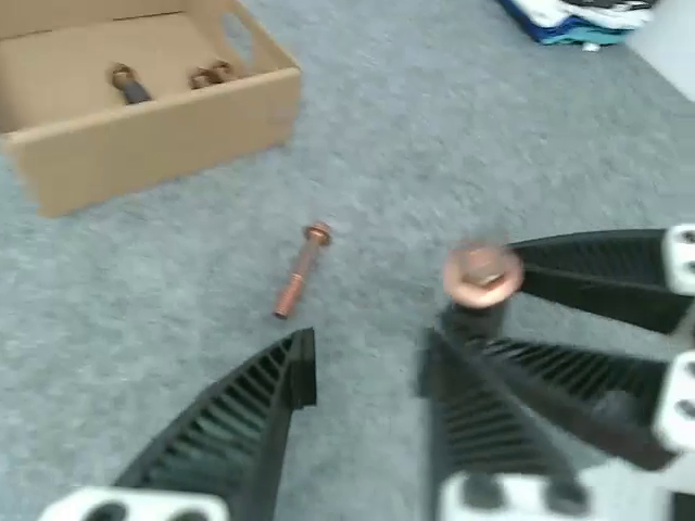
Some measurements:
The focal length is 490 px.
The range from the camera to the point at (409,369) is 31.3 centimetres.
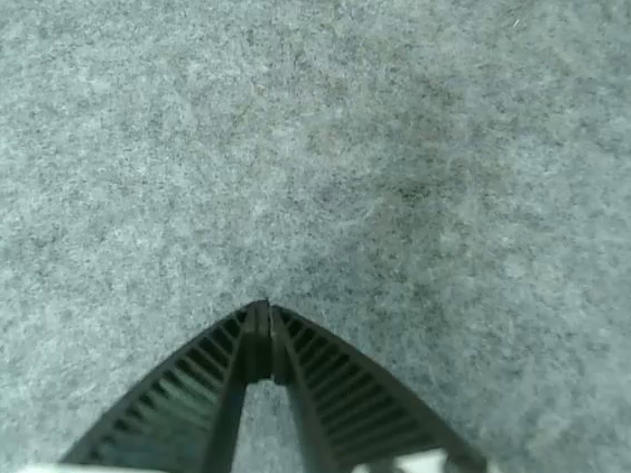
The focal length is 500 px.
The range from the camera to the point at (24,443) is 14.3 centimetres.
